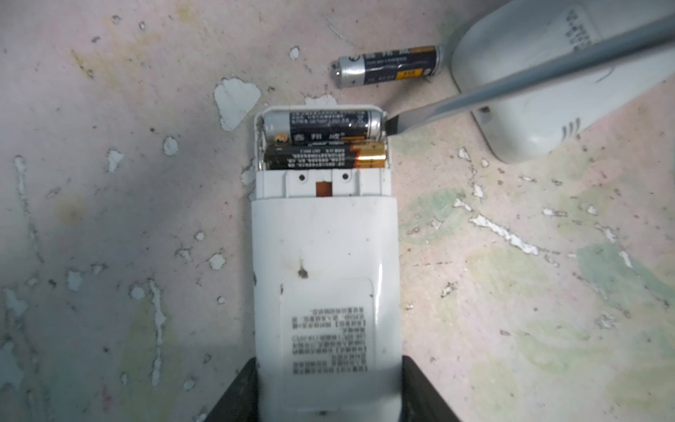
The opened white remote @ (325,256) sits 0.082 meters from the camera.
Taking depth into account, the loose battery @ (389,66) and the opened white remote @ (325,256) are 0.073 meters apart.
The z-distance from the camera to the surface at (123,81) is 0.097 meters.
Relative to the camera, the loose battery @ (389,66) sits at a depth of 0.092 meters.
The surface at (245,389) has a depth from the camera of 0.075 meters.
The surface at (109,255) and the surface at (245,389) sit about 0.077 meters from each other.
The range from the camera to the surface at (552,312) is 0.103 meters.
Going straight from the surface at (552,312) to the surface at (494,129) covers 0.078 meters.
